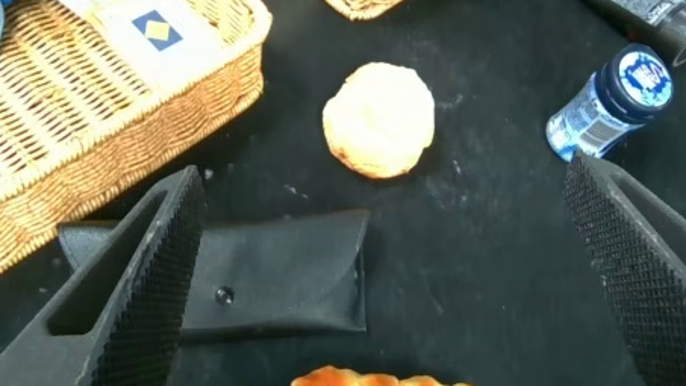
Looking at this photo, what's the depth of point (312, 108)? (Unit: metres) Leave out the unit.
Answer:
0.363
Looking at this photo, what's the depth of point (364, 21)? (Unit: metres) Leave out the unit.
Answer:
0.409
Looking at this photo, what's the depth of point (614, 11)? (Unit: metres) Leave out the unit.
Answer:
0.455
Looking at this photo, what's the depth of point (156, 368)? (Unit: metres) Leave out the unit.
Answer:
0.090
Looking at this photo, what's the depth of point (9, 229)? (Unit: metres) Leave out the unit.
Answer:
0.252
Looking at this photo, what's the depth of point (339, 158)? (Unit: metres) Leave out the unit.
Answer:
0.341
